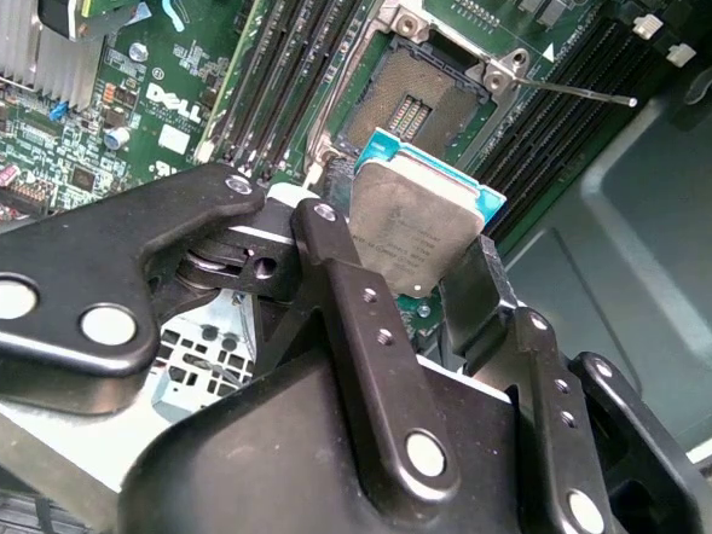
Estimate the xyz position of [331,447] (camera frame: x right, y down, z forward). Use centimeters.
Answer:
(-0.3, 2.4, 6.3)

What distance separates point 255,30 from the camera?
0.640 ft

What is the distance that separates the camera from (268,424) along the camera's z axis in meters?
0.06

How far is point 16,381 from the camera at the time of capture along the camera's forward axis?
0.06 metres

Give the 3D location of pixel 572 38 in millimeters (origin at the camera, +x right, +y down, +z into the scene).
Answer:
(94, -100, 203)

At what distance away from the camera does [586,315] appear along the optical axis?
0.659 feet

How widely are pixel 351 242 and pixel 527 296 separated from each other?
16.7cm

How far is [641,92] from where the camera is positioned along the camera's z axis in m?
0.21

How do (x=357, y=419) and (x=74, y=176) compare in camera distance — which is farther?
(x=74, y=176)

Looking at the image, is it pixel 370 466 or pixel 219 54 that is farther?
pixel 219 54

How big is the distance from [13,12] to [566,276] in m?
0.27

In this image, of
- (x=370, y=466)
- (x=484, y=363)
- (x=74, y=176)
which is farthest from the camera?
(x=74, y=176)

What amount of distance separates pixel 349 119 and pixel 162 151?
0.10 metres

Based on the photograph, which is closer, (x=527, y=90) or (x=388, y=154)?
(x=388, y=154)

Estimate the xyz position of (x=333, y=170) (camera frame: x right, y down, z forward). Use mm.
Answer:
(-7, -28, 138)

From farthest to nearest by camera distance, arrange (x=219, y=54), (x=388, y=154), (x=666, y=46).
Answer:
1. (x=219, y=54)
2. (x=666, y=46)
3. (x=388, y=154)

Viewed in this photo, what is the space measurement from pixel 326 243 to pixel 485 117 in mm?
157

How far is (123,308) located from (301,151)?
18.8 centimetres

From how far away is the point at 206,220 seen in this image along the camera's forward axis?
0.294ft

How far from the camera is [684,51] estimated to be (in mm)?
185

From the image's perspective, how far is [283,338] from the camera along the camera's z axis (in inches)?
3.81

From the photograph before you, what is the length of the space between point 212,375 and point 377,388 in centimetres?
27.4

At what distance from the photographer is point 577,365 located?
0.11 metres
